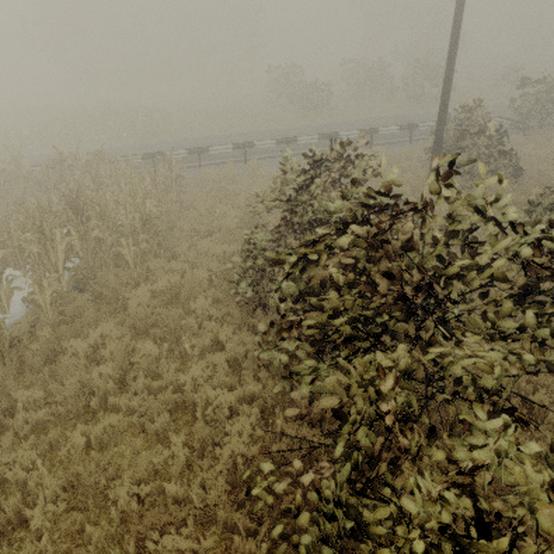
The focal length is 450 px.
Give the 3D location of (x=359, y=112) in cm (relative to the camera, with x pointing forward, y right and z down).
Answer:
(3140, 570, -1160)

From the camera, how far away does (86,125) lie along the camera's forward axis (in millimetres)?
30472

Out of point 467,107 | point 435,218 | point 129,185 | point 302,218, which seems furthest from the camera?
point 467,107

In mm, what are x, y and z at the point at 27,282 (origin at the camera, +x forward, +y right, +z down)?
(10895, -6414, 147)

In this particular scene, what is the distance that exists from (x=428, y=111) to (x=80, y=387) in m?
28.9

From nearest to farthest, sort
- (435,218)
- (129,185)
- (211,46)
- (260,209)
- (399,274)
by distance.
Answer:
(399,274)
(435,218)
(260,209)
(129,185)
(211,46)

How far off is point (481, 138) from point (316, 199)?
31.5ft

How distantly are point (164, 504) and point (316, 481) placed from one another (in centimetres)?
193

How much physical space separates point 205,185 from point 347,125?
41.3 feet

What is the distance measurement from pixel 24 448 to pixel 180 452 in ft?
6.67

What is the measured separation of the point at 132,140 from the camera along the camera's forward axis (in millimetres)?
25941

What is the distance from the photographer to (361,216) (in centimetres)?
455

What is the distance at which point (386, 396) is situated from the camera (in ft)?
11.4

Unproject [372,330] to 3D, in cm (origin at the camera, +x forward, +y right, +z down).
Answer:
(428, 84, 46)

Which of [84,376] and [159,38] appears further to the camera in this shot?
[159,38]

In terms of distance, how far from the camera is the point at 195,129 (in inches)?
1118

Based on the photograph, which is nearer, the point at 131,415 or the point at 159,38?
the point at 131,415

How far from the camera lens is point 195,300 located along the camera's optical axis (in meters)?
9.22

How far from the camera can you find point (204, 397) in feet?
21.7

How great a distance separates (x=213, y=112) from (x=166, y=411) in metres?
32.4

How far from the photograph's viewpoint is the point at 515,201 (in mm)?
13872

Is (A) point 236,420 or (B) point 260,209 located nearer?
(A) point 236,420

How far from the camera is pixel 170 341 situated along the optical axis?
837cm
